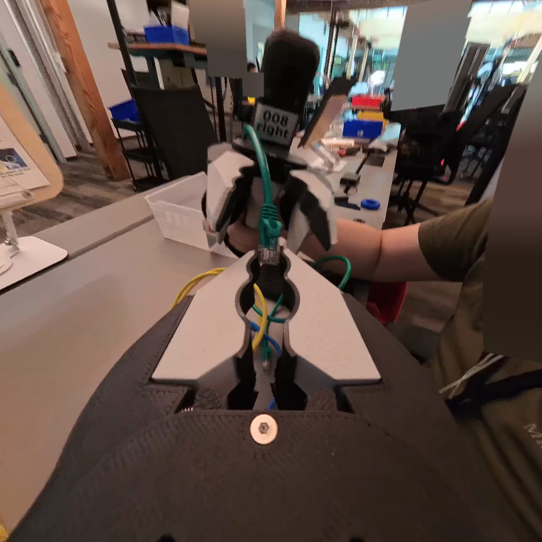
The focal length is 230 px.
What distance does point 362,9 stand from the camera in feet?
15.297

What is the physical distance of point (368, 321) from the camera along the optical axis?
0.269 feet

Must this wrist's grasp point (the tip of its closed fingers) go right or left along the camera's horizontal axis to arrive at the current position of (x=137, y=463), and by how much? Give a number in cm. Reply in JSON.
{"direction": "left", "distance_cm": 2.6}

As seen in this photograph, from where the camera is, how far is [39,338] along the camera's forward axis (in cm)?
33.0

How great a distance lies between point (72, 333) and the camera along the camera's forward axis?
0.340 meters

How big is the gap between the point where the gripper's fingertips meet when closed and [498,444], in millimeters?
274

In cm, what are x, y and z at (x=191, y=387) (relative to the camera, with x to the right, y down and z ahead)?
(-2.2, 3.2, 6.3)

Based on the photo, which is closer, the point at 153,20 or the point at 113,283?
the point at 113,283

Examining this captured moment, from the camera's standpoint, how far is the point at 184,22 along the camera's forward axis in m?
1.813

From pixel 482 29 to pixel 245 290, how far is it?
7.056 m

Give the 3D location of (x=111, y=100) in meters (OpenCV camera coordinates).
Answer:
(-2.762, -2.948, 3.941)

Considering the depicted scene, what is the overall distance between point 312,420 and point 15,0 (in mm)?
5351

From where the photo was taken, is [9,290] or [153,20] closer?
[9,290]

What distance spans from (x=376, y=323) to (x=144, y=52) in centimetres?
287.0

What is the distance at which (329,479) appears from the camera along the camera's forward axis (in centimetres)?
4.3

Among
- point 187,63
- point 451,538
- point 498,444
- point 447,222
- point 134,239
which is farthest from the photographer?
point 187,63

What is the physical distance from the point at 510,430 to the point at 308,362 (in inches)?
10.46

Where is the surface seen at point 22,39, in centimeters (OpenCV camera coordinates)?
(-291.0, -271.8, 266.5)

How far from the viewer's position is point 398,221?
87.40 inches

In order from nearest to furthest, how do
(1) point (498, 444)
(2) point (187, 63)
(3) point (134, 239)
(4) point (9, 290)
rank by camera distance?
(1) point (498, 444), (4) point (9, 290), (3) point (134, 239), (2) point (187, 63)

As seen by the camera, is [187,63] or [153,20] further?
[187,63]

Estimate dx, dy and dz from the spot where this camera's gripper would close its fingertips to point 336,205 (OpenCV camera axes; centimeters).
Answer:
(23.3, -21.7, 64.9)

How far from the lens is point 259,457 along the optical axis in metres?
0.046

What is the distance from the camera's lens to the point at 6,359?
0.305m

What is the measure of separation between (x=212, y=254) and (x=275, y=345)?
0.268 meters

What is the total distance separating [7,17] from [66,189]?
2.024m

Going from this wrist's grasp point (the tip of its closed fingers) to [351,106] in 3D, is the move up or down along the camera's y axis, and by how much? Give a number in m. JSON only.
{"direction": "up", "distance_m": 2.361}
